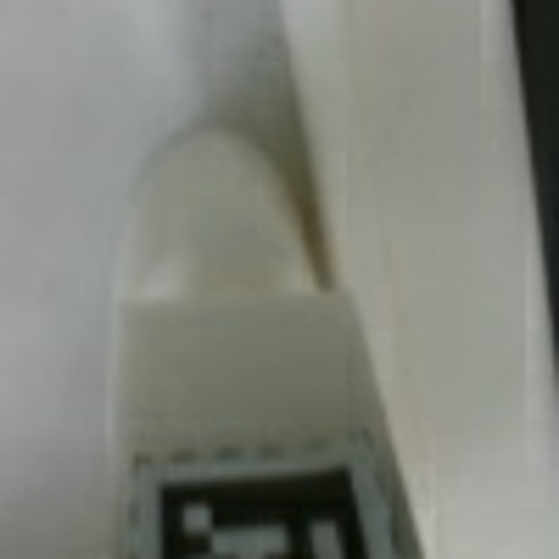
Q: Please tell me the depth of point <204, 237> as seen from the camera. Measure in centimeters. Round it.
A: 13 cm.
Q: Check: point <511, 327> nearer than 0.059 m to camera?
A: Nope.
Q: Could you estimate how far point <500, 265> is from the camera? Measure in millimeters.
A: 128 mm.
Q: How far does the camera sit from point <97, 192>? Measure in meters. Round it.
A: 0.14 m.
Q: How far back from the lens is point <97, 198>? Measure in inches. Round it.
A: 6 in.
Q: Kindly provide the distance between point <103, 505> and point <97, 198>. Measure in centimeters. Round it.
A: 3 cm.
